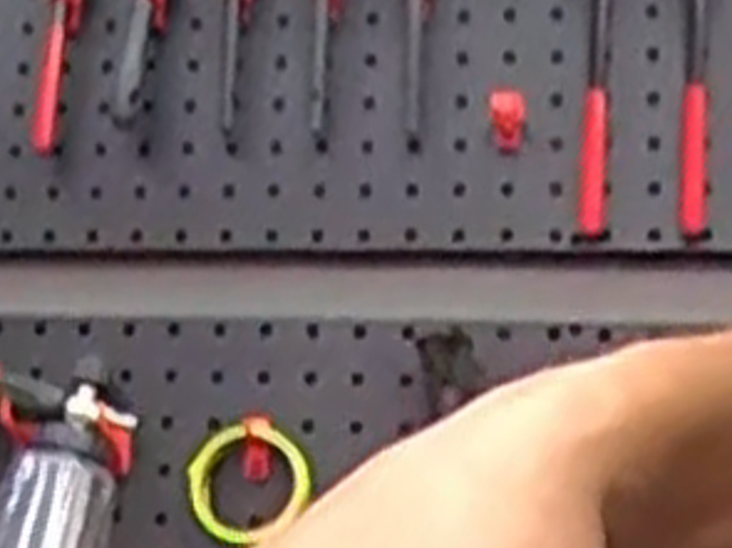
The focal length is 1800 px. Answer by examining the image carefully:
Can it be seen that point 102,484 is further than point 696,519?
Yes

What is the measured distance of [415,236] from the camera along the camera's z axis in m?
1.401

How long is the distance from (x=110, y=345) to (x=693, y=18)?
0.513 metres

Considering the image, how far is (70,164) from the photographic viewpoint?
1.441 meters

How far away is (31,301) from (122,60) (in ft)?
0.695

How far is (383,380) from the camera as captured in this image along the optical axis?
54.12 inches

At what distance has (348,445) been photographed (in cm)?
136.2

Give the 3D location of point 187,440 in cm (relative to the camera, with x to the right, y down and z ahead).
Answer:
(-13.7, 12.8, 138.2)

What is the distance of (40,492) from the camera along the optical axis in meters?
1.312

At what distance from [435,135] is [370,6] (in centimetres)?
11.9

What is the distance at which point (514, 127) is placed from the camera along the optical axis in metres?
1.407

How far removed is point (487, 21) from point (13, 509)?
527mm

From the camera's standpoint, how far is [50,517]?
51.95 inches

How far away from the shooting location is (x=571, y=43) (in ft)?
4.663

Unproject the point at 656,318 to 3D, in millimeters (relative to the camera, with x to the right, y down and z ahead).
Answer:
(216, 33, 1372)

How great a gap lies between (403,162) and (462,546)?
44.28 inches

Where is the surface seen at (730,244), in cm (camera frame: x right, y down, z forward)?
(27.2, -2.3, 137.5)

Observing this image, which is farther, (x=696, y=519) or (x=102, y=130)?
(x=102, y=130)

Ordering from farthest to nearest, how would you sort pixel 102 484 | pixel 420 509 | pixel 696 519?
1. pixel 102 484
2. pixel 696 519
3. pixel 420 509

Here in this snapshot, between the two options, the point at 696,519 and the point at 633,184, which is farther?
the point at 633,184

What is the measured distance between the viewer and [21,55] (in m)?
1.478

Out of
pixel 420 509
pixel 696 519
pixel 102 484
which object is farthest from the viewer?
pixel 102 484

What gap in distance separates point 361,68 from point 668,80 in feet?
0.779
